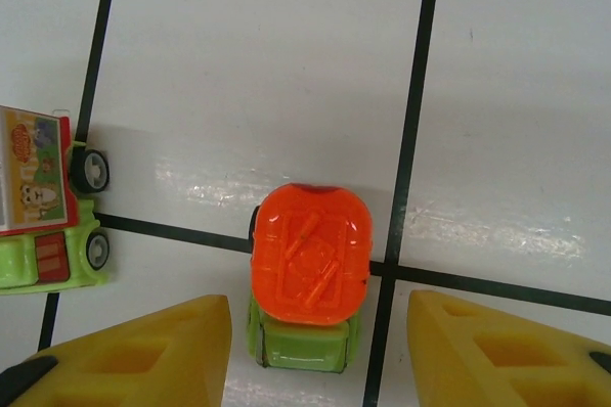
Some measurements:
Q: How much higher or lower than the tool line is the orange-topped car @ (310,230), as seen by the wrist camera?
(A) down 1 in (B) up 1 in
A: B
